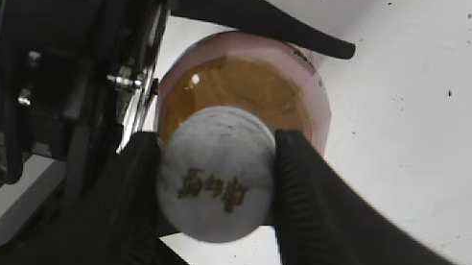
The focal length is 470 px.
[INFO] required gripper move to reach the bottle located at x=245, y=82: Right 0.009m; up 0.011m; forward 0.028m.
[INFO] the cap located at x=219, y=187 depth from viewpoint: 0.105m.
